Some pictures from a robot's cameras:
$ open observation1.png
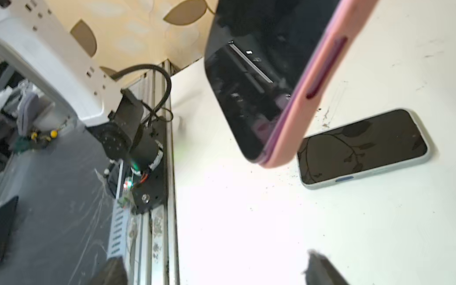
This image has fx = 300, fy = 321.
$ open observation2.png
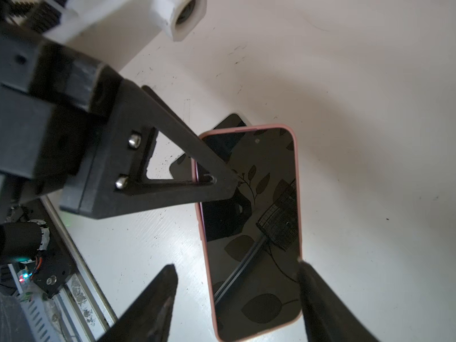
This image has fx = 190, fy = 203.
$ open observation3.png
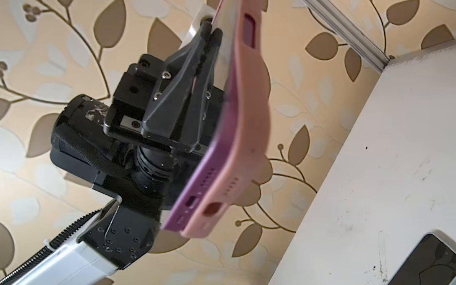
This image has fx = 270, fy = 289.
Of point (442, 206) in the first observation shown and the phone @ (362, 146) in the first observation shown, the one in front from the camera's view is point (442, 206) in the first observation shown.
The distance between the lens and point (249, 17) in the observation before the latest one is 14 inches.
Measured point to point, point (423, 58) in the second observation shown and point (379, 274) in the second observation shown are 12 inches apart.
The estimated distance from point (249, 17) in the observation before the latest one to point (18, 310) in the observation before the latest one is 25 inches.
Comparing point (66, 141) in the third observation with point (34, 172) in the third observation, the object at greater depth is point (34, 172) in the third observation.
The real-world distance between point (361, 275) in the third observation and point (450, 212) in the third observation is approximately 7 inches.
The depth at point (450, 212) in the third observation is 12 inches.
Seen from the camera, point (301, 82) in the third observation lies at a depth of 29 inches.
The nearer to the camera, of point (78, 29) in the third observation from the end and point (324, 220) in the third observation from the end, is point (324, 220) in the third observation from the end.
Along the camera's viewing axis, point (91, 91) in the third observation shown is 28 inches out.
